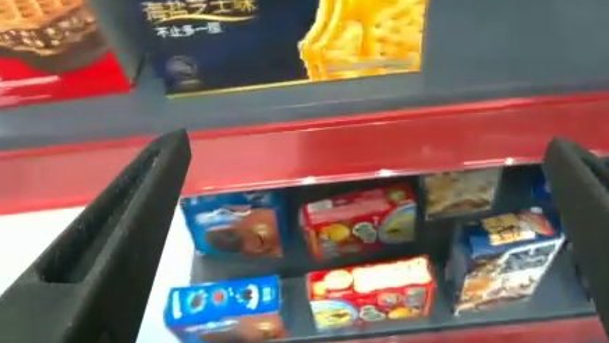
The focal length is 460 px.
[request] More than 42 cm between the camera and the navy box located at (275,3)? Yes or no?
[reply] No
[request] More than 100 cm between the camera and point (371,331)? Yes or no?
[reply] No
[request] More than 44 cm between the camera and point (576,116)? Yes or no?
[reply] No
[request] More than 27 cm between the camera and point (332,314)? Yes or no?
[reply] Yes
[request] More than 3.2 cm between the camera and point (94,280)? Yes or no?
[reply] Yes
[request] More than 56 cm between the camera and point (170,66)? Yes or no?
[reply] No
